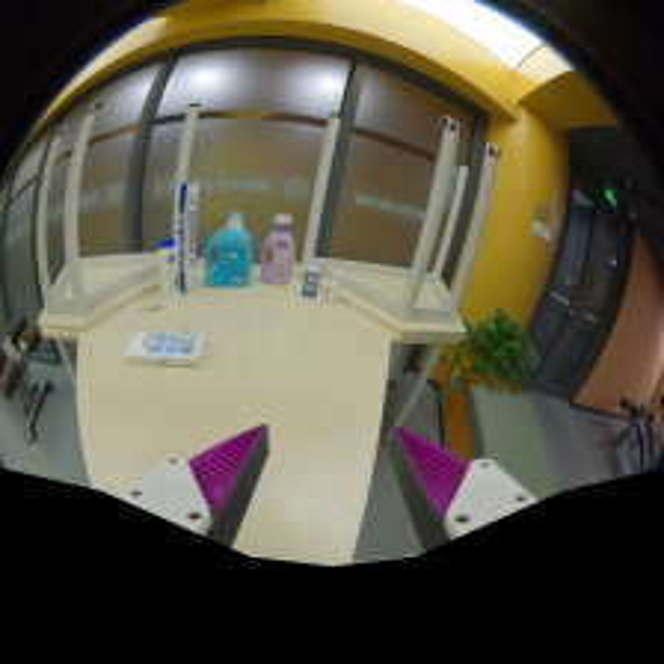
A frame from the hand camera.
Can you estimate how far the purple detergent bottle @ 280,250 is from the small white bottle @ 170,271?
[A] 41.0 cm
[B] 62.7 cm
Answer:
A
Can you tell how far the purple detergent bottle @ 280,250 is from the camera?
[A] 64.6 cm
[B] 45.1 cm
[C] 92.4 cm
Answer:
C
